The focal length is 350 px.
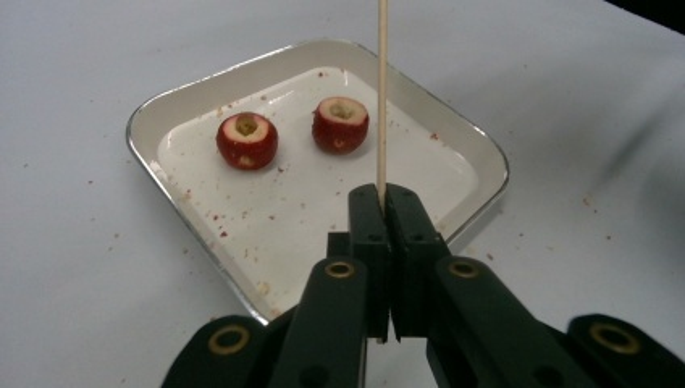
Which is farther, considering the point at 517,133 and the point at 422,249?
the point at 517,133

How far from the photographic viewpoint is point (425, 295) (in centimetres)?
7.5

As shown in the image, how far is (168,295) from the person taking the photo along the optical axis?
0.139 metres

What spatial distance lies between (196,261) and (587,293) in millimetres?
178

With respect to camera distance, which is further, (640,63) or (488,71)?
(640,63)

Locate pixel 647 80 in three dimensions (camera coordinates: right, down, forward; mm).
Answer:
(250, -94, 286)

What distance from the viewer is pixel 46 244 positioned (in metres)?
0.145

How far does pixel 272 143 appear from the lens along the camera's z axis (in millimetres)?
171

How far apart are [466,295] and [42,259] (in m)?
0.164

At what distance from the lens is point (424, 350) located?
0.137 metres

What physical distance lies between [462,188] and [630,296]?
91 millimetres

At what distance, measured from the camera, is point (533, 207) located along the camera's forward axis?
19.0cm

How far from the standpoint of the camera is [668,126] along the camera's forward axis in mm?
251

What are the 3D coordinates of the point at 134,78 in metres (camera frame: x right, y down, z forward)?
(-0.126, -0.070, 0.211)

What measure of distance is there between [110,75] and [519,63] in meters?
0.291

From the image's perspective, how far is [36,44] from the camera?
0.717 ft

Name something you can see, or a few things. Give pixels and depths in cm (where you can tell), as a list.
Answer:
- white tray (477,146): 19.5 cm
- thin wooden skewer (383,89)

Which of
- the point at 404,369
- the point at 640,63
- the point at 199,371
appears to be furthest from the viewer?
the point at 640,63
